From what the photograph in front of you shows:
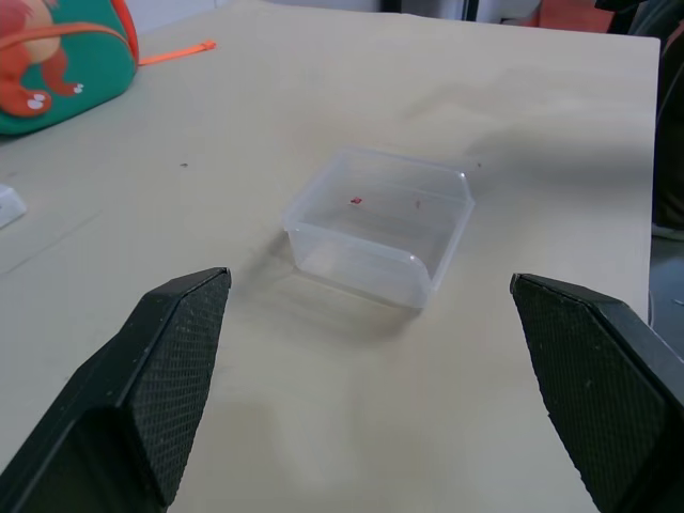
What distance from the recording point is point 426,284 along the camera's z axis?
0.27 metres

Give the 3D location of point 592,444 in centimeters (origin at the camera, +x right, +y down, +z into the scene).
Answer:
(4.2, 3.1, 7.1)

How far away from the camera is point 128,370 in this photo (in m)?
0.06

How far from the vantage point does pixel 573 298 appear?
78 mm

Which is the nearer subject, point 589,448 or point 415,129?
point 589,448

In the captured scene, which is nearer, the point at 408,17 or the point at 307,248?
the point at 307,248

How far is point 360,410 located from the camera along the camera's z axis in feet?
0.71

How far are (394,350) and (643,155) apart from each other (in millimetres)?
327

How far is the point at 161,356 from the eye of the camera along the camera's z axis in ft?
0.21

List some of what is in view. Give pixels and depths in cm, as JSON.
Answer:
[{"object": "box", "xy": [381, 227], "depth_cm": 32.2}]

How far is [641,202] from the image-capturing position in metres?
0.34

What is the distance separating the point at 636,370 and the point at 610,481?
0.063ft

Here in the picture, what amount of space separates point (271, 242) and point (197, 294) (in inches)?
9.73

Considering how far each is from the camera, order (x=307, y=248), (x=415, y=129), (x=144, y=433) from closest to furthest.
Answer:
(x=144, y=433)
(x=307, y=248)
(x=415, y=129)

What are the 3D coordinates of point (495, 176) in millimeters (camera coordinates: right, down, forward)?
(132, -71, 369)

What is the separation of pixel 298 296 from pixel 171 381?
21.4cm

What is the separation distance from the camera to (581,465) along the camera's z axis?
74 millimetres

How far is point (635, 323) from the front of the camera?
0.07 meters
